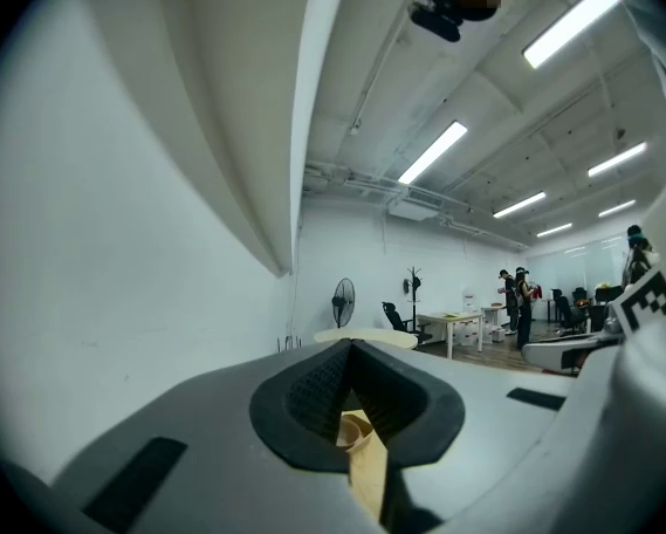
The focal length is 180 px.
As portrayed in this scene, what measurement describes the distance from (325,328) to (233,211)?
2.784 meters

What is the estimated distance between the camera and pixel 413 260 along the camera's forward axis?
141.73 inches

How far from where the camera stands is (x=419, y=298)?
3.474 meters

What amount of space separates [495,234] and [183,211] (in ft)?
19.534

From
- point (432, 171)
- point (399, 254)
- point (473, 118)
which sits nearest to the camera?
point (473, 118)

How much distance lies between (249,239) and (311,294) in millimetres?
2386

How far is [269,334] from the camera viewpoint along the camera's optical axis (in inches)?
57.84

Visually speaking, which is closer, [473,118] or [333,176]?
[473,118]

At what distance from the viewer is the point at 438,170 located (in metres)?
2.636

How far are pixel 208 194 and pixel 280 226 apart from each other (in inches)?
20.57

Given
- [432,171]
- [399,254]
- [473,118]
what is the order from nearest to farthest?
[473,118] < [432,171] < [399,254]

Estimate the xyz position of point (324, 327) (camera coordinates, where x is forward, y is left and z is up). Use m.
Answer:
(2.970, 0.146, -1.038)

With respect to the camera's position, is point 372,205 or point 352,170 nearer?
point 352,170

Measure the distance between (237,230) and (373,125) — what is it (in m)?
2.271

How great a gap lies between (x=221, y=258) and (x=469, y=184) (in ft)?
14.290

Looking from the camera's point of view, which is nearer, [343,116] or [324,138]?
[343,116]

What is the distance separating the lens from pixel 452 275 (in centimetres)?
376.0

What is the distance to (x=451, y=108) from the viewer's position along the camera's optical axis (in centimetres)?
141.9

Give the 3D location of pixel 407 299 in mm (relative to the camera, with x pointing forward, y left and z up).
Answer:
(3423, -1530, -678)

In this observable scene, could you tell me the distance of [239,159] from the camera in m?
0.379

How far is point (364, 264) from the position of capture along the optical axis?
3.341 m

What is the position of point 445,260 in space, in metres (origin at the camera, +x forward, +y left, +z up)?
(3.790, -2.708, 0.128)

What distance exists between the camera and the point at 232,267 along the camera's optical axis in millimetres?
530
